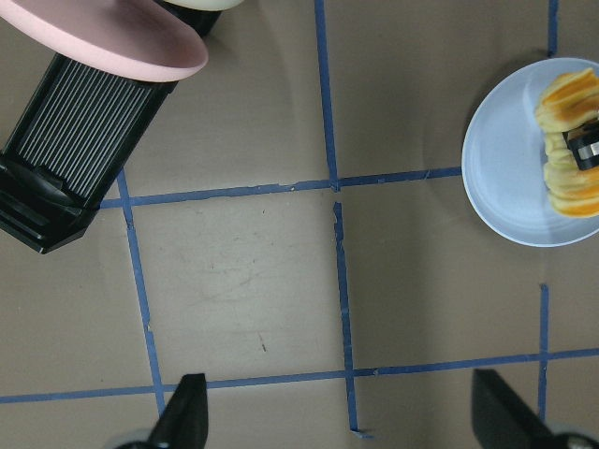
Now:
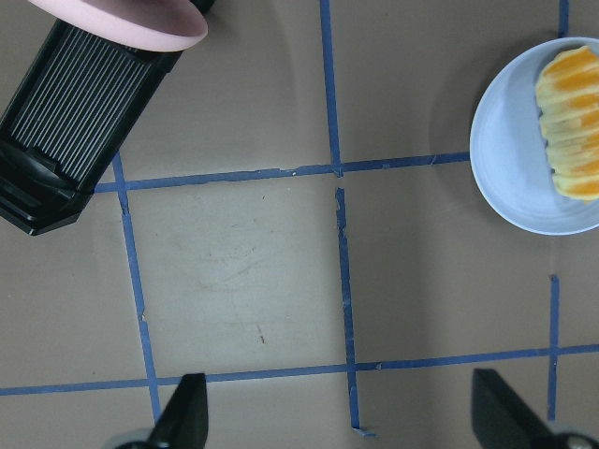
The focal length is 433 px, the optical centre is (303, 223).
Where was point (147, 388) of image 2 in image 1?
[153, 395]
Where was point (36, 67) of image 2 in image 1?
[41, 90]
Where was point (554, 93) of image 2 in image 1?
[543, 111]
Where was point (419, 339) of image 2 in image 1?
[415, 345]
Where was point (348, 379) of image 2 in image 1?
[347, 384]
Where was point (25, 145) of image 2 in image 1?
[32, 164]
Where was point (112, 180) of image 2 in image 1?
[117, 196]
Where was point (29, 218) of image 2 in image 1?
[39, 237]
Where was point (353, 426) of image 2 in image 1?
[351, 428]
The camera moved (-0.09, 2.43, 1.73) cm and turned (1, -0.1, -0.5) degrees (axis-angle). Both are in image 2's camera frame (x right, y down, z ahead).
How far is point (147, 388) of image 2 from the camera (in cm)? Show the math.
In image 1: (153, 395)
Lens distortion: small
Without the rotation = (153, 395) rotated by (-1, 0.1, 0.5) degrees = (151, 402)
Parallax in y = 402 - 388 = 14 px
Pixels from centre = 402 - 223 = 179 px
Depth = (focal length × move down - pixels from centre × move ahead) / parallax = (433 × 2.43 - 179 × 1.73) / 14 = (1052.19 - 309.67) / 14 = 742.52 / 14 = 53.0 cm
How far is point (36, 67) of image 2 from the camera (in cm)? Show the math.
In image 1: (41, 90)
Lens distortion: small
Without the rotation = (41, 90) rotated by (-1, 0.1, 0.5) degrees = (45, 96)
Parallax in y = 96 - 67 = 29 px
Pixels from centre = 96 - 223 = -127 px
Depth = (focal length × move down - pixels from centre × move ahead) / parallax = (433 × 2.43 - (-127) × 1.73) / 29 = (1052.19 - (-219.71)) / 29 = 1271.9 / 29 = 43.9 cm
